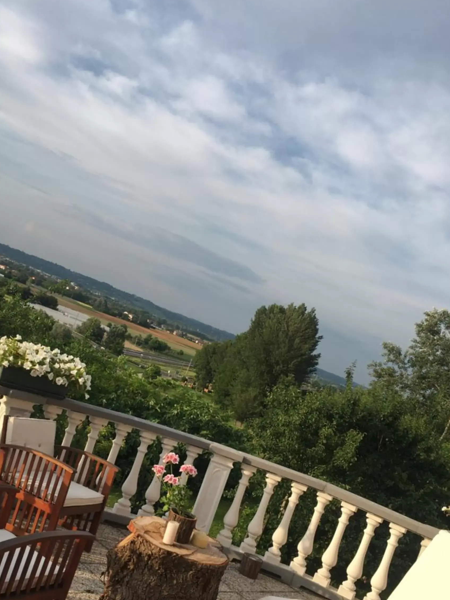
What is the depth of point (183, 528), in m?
3.615
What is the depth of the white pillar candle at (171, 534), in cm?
355.5
